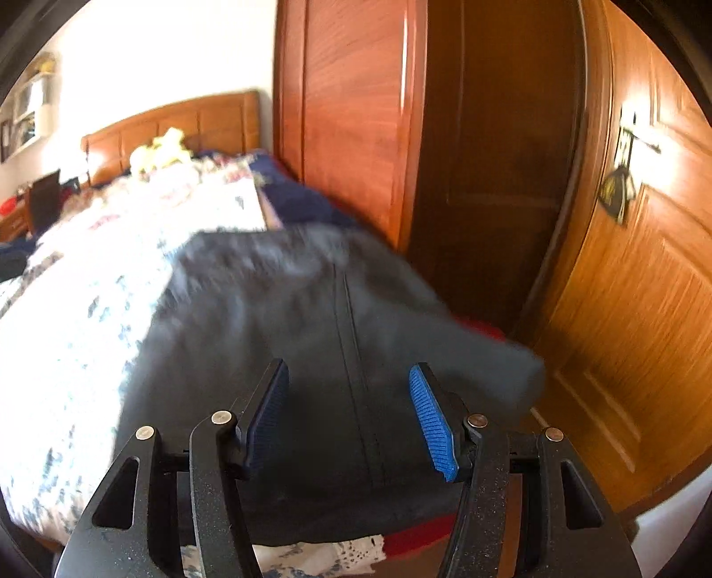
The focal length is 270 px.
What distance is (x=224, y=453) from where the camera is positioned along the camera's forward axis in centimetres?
6.1

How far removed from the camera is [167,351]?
14.3 cm

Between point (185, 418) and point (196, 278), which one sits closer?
point (185, 418)

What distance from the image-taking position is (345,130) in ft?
1.805

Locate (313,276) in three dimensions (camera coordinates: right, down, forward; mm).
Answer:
(-27, -14, 212)

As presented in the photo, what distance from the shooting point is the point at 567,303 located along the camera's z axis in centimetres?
62.1

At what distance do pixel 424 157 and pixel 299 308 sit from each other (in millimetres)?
296

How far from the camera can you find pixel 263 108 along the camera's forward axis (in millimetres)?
1596

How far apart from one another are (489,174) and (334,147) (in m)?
0.404

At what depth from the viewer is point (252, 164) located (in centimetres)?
119.5

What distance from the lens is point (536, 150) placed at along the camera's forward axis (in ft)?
1.360

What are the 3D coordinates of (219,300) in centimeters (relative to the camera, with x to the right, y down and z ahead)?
(-9.6, 0.5, 18.9)

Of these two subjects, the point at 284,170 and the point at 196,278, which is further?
the point at 284,170

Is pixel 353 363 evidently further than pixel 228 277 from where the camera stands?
No

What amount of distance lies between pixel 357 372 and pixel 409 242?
0.317m

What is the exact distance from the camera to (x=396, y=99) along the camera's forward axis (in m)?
0.351

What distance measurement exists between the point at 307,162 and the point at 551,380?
113.4cm
